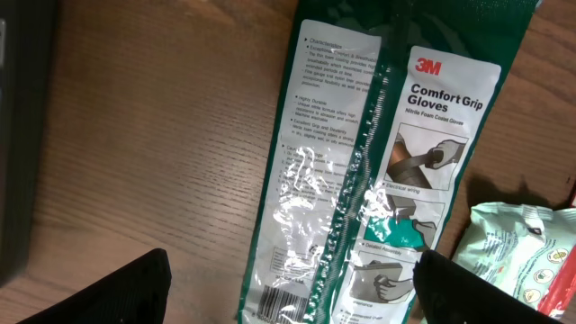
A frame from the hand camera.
In the gripper frame, how far must I translate up or down so I'm aligned with the package at (x=399, y=63)? Give it in centimetres. Round it.
Answer: Up 5cm.
In order to align with the package at (x=399, y=63), should the arm translate left or right?
Answer: Right.
Aligning with the barcode. Lateral correction? Vertical correction? Give it in centimetres. Round it.
Answer: Left 1cm, down 13cm.
Determine the axial distance between the fingertips and the package at (x=399, y=63). Give it in centimetres. Round it.
Answer: 11cm.
